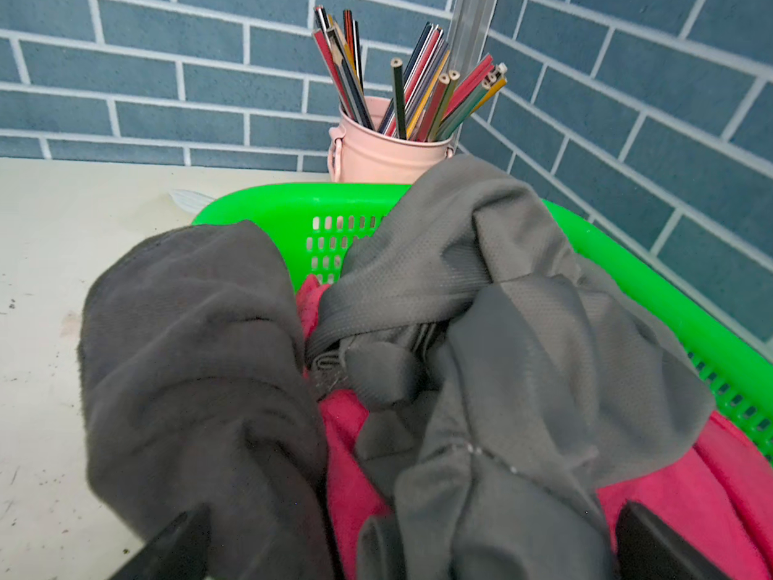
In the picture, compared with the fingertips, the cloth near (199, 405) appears higher.
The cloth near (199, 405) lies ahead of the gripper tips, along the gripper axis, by 1.9 cm.
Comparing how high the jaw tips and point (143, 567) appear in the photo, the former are higher.
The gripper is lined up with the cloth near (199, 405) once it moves 5.0 cm left and 1.6 cm up.
